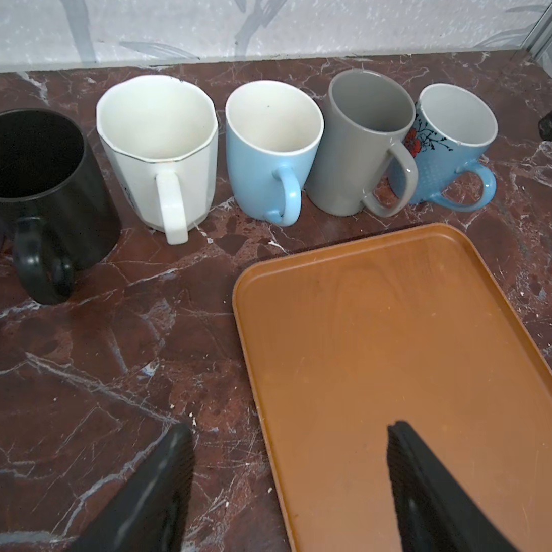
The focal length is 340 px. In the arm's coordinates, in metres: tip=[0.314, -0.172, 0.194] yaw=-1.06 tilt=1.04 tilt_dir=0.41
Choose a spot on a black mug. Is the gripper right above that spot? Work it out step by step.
Black mug: pixel (22, 160)
Spot straight below the gripper: (244, 468)
Error right in the image ≈ -0.194 m
Error up in the image ≈ 0.196 m
Image right, in the arm's axes = (cos(yaw), sin(yaw)) = (cos(-1.06), sin(-1.06)) = (0.489, -0.872)
Image up, in the arm's axes = (-sin(yaw), cos(yaw)) = (0.872, 0.489)
Move = error right × image right + error up × image up = -0.194 × (0.489, -0.872) + 0.196 × (0.872, 0.489) = (0.076, 0.265) m
Goal = tip + move = (0.314, -0.172) + (0.076, 0.265) = (0.390, 0.093) m
Distance to move = √(0.076² + 0.265²) = 0.276 m
Lined up (within 0.02 m)? 0.276 ≥ 0.02, so no
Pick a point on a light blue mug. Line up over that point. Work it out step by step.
Light blue mug: pixel (456, 112)
Spot straight below the gripper: (244, 468)
Error right in the image ≈ 0.200 m
Error up in the image ≈ 0.302 m
Image right, in the arm's axes = (cos(yaw), sin(yaw)) = (cos(-1.06), sin(-1.06)) = (0.489, -0.872)
Image up, in the arm's axes = (-sin(yaw), cos(yaw)) = (0.872, 0.489)
Move = error right × image right + error up × image up = 0.200 × (0.489, -0.872) + 0.302 × (0.872, 0.489) = (0.361, -0.027) m
Goal = tip + move = (0.314, -0.172) + (0.361, -0.027) = (0.675, -0.199) m
Distance to move = √(0.361² + (-0.027)²) = 0.362 m
Lined up to begin with (within 0.02 m)? 0.362 ≥ 0.02, so no
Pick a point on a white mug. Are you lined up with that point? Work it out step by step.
White mug: pixel (157, 125)
Spot straight below the gripper: (244, 468)
Error right in the image ≈ -0.095 m
Error up in the image ≈ 0.232 m
Image right, in the arm's axes = (cos(yaw), sin(yaw)) = (cos(-1.06), sin(-1.06)) = (0.489, -0.872)
Image up, in the arm's axes = (-sin(yaw), cos(yaw)) = (0.872, 0.489)
Move = error right × image right + error up × image up = -0.095 × (0.489, -0.872) + 0.232 × (0.872, 0.489) = (0.156, 0.196) m
Goal = tip + move = (0.314, -0.172) + (0.156, 0.196) = (0.470, 0.024) m
Distance to move = √(0.156² + 0.196²) = 0.251 m
Lined up (within 0.02 m)? 0.251 ≥ 0.02, so no
